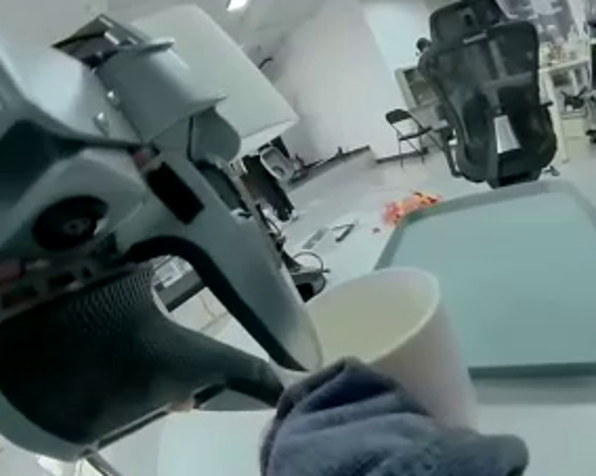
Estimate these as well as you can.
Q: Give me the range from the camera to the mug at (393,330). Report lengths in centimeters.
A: 15.1 cm.
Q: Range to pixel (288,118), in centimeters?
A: 32.6 cm.
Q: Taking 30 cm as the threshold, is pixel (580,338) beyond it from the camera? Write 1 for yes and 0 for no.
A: 0
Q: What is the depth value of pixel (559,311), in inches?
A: 7.4 in.
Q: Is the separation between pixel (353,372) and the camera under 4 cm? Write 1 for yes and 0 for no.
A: 0
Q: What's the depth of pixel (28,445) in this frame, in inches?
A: 2.1 in.
